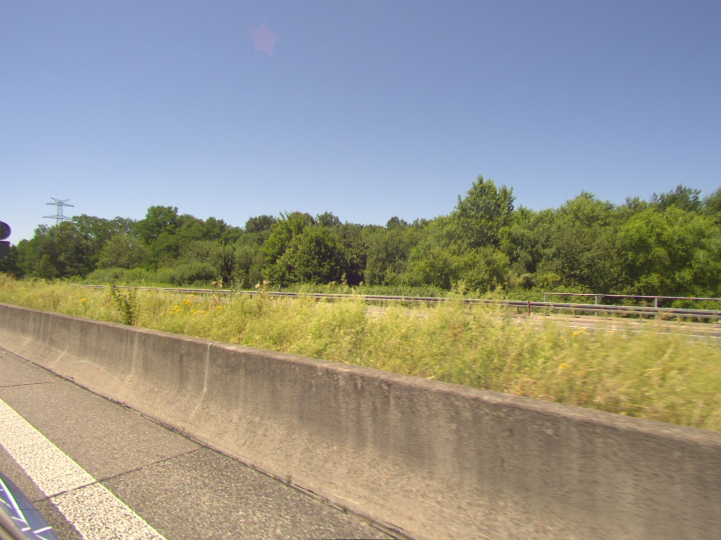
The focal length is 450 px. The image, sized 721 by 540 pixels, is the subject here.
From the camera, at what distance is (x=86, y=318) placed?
770 centimetres

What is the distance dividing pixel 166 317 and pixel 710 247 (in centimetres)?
3982

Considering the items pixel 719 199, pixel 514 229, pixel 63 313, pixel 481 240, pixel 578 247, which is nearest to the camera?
pixel 63 313

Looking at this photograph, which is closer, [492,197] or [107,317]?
[107,317]

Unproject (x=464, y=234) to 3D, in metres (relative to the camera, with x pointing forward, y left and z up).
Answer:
(47.88, -11.14, 3.71)

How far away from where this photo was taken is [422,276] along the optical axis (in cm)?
3534

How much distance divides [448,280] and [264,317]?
87.0 feet

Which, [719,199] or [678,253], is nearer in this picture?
[678,253]

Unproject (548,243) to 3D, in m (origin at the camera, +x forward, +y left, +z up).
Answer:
(39.84, -16.67, 2.30)

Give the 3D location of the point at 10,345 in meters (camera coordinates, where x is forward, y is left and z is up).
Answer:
(8.58, 6.65, -1.41)

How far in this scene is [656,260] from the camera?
34102 millimetres

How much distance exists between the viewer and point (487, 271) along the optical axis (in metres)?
31.8

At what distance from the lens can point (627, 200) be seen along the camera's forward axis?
62214 millimetres

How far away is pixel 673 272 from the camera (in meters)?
34.3

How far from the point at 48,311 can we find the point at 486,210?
151 feet

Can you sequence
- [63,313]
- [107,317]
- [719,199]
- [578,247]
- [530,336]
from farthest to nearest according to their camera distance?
[719,199]
[578,247]
[63,313]
[107,317]
[530,336]

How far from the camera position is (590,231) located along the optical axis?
121ft

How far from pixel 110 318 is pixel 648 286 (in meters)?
37.4

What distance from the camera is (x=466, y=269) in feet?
110

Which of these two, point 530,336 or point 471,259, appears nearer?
point 530,336

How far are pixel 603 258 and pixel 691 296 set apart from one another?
21.0 feet

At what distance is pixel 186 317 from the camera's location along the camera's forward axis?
7.94 m

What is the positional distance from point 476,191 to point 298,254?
23247 millimetres
